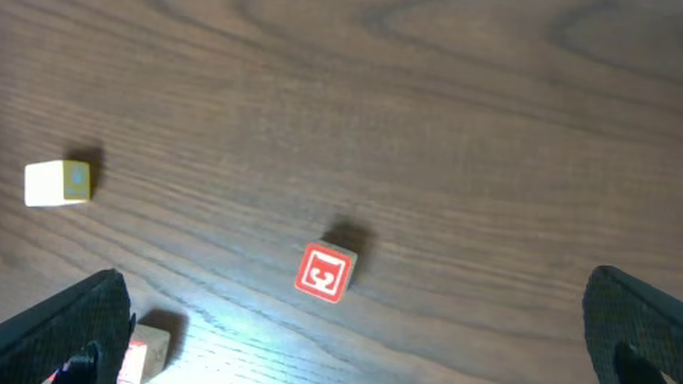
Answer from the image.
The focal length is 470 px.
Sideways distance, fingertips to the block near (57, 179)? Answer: 0.212 m to the left
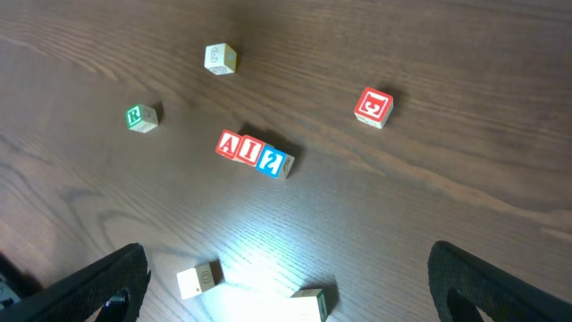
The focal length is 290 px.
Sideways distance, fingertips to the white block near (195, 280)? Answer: 0.107 m to the left
